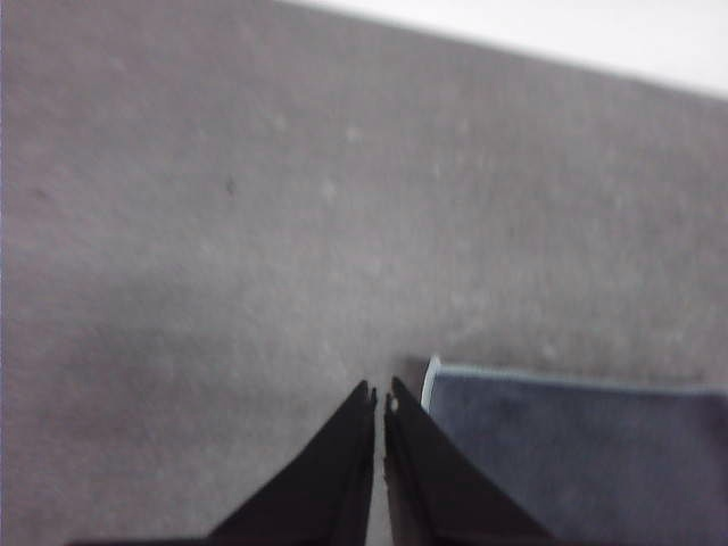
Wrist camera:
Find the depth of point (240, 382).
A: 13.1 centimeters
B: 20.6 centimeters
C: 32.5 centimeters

C: 32.5 centimeters

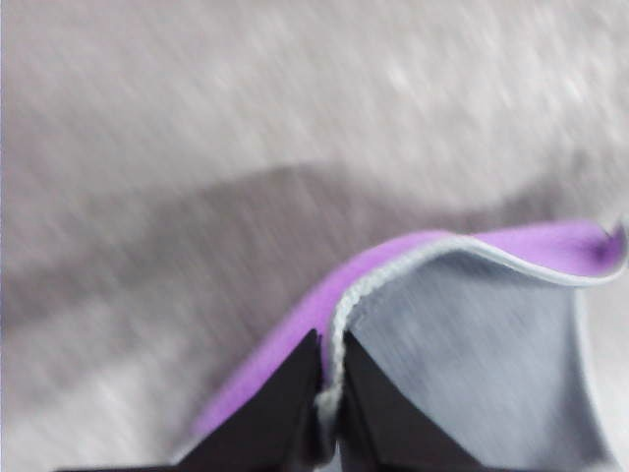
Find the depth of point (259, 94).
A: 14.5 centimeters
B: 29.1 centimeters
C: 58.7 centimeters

A: 14.5 centimeters

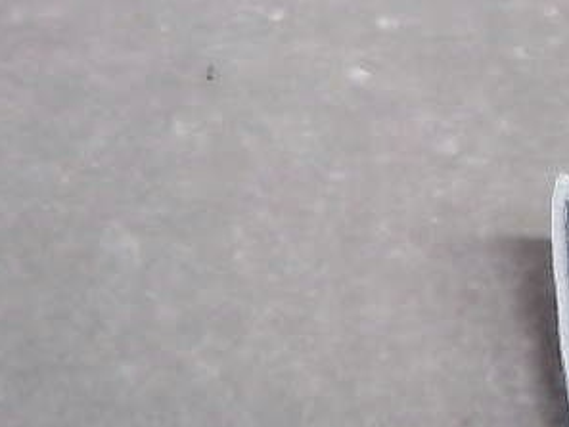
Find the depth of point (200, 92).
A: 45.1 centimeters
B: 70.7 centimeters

A: 45.1 centimeters

